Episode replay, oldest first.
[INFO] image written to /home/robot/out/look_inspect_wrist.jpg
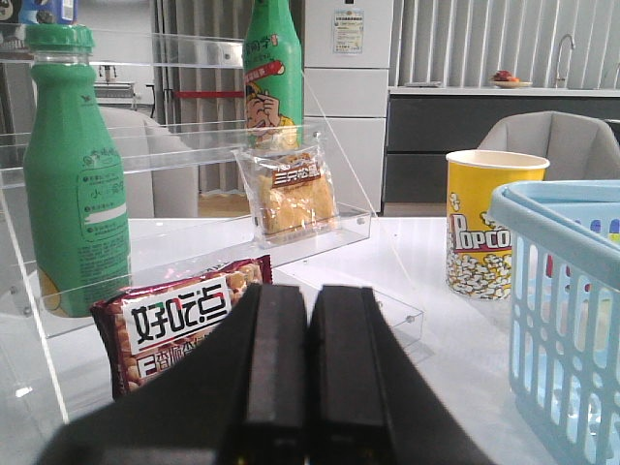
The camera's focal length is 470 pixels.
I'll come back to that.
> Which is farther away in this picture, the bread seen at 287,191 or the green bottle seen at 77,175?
The bread, it's more distant.
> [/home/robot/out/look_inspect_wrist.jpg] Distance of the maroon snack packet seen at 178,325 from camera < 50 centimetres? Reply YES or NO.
YES
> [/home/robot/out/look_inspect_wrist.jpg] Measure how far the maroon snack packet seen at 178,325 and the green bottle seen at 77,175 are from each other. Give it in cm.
I'd say 12.6 centimetres.
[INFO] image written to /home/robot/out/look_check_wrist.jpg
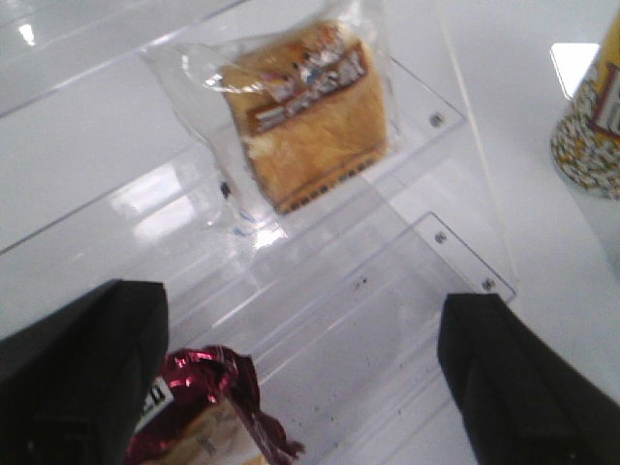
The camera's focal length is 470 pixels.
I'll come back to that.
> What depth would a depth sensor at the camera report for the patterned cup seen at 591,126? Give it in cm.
Looks like 35.4 centimetres.
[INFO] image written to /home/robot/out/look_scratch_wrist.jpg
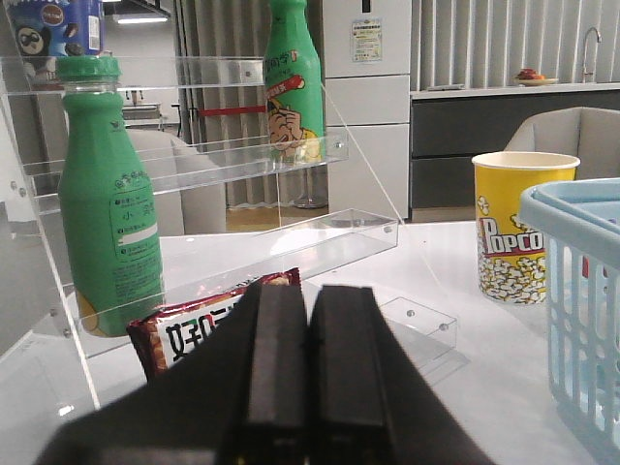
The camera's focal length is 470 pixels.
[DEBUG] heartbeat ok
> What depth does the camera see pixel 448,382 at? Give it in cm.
It's roughly 45.6 centimetres from the lens.
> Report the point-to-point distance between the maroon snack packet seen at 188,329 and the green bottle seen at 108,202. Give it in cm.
About 10.6 centimetres.
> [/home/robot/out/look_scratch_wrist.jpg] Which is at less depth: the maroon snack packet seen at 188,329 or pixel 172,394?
Pixel 172,394 is nearer.
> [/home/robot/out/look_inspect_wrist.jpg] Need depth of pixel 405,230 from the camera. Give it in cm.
It's about 88.7 centimetres away.
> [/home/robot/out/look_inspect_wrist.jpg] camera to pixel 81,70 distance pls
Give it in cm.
Its depth is about 32.4 centimetres.
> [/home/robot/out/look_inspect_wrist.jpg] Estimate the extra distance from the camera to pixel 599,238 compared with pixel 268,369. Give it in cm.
19.2 centimetres farther.
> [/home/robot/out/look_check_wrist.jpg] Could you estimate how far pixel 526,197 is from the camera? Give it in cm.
Roughly 39.4 centimetres.
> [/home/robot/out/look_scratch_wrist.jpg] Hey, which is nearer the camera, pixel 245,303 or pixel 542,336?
Pixel 245,303 is in front.
